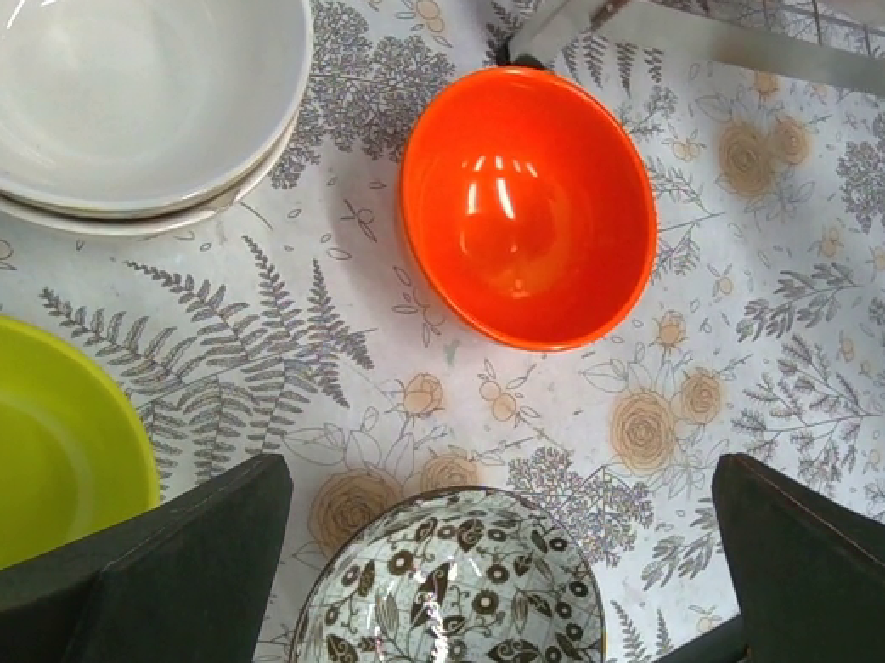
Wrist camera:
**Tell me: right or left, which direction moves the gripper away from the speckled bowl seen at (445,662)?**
Right

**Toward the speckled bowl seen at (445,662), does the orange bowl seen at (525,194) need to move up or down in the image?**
Down

